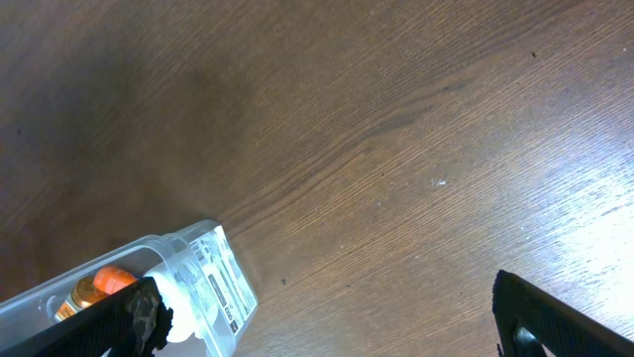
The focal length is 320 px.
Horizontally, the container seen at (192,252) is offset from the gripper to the left.
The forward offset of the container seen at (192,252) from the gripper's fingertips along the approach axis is 150 millimetres.
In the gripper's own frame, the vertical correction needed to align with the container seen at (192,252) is 101 millimetres down.
